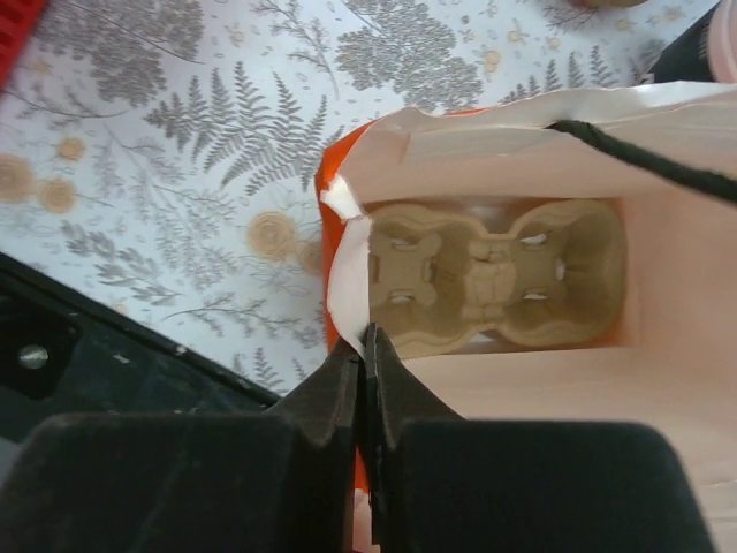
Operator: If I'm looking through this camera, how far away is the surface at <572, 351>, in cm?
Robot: 36.4 centimetres
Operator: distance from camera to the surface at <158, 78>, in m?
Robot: 0.356 metres
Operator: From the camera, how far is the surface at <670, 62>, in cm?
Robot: 31.2 centimetres
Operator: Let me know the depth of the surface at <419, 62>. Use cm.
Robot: 35.9 centimetres
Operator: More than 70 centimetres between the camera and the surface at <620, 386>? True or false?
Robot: false
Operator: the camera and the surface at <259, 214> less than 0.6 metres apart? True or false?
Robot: true
